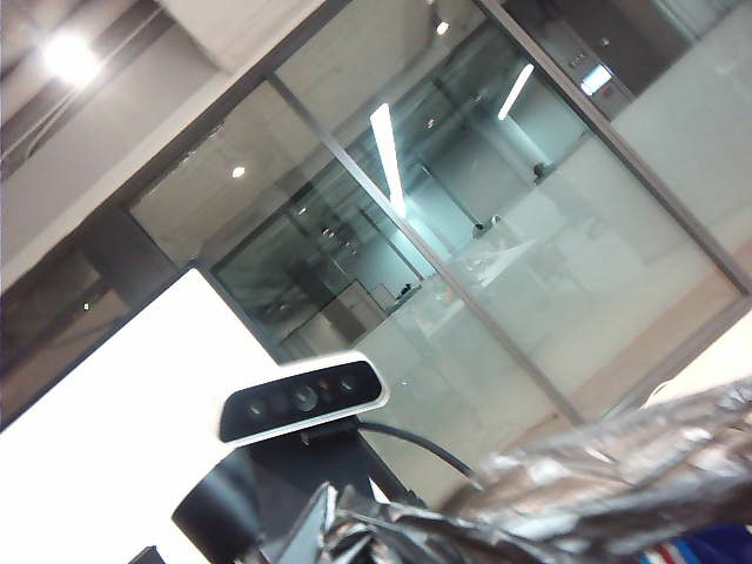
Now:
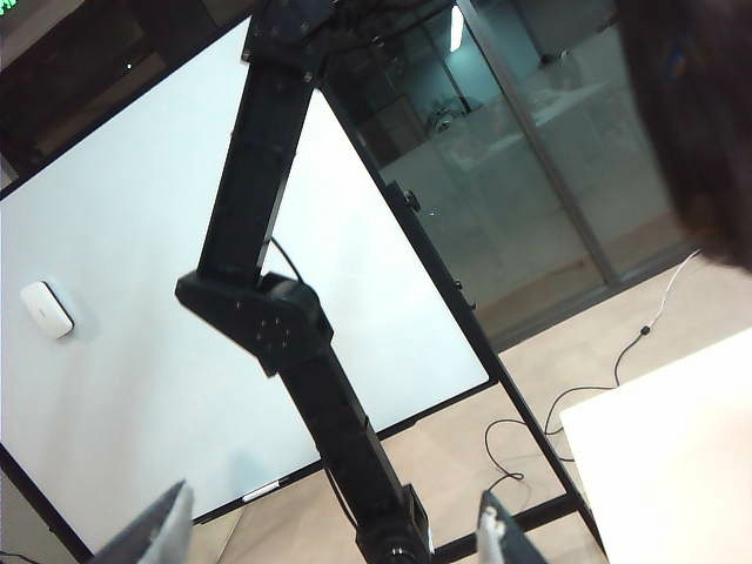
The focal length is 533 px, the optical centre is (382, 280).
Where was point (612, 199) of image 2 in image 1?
[571, 340]
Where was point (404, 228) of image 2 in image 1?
hidden
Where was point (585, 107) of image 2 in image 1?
[523, 263]
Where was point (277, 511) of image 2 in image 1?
out of view
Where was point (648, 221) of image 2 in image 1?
[610, 356]
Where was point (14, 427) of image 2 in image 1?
out of view
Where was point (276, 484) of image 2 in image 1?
out of view
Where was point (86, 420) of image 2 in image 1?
out of view
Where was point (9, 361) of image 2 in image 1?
out of view
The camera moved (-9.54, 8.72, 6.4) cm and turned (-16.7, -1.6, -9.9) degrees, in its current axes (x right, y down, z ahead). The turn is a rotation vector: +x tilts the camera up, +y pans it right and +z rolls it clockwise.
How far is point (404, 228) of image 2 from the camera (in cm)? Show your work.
Same point in image 1: hidden, so can't triangulate
Estimated depth ≈ 107.1 cm
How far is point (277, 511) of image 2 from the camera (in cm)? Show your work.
Same point in image 1: out of view, so can't triangulate
Estimated depth ≈ 263.8 cm
